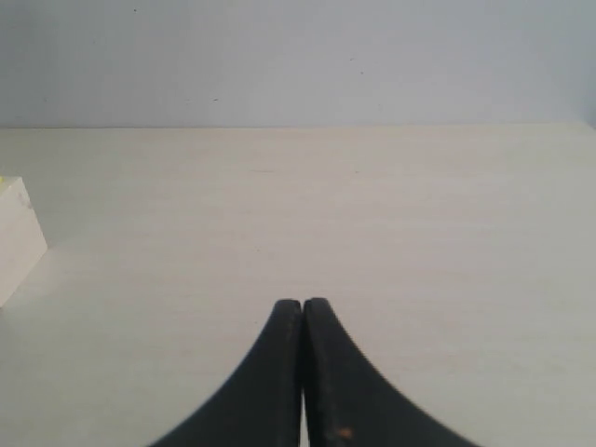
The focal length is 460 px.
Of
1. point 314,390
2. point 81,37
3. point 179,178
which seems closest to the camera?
point 314,390

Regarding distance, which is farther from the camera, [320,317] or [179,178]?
[179,178]

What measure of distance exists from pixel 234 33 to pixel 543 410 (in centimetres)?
53.9

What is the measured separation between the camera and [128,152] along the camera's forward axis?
2.023 ft

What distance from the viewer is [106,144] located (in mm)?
635

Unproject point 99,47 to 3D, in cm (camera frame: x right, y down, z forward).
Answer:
(-26.6, -21.4, 62.4)

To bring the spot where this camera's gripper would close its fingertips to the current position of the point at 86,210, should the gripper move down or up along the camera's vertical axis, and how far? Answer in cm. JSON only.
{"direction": "up", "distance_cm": 2.9}

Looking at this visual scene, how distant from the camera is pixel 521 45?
0.63 meters

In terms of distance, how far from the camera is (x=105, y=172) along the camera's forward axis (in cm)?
57.0

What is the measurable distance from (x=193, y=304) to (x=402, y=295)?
176mm

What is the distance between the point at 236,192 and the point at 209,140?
15.2 cm

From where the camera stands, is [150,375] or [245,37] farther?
[245,37]

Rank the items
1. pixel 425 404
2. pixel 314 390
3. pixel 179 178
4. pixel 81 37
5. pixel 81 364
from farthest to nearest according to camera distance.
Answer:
pixel 81 37
pixel 179 178
pixel 81 364
pixel 425 404
pixel 314 390

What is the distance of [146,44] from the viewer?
622 mm

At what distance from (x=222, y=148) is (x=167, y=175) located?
0.312ft

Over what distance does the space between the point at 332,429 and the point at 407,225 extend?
1.401ft

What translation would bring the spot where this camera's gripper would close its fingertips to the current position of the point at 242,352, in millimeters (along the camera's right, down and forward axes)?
(-42, 74, 221)

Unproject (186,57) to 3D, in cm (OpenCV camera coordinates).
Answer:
(-15.1, -20.5, 63.2)

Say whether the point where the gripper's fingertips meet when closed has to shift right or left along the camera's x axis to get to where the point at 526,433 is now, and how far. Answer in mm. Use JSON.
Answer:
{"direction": "right", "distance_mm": 142}

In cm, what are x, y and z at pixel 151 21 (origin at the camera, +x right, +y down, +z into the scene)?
(-19.0, -24.2, 60.7)

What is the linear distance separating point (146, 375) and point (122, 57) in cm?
46.4

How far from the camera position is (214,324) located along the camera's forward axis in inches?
14.32

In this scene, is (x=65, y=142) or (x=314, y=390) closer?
(x=314, y=390)

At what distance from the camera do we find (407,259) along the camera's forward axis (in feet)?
1.42

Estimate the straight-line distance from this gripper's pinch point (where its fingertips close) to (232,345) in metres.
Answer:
0.24

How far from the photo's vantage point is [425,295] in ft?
1.29

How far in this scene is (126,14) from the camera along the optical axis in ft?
1.97
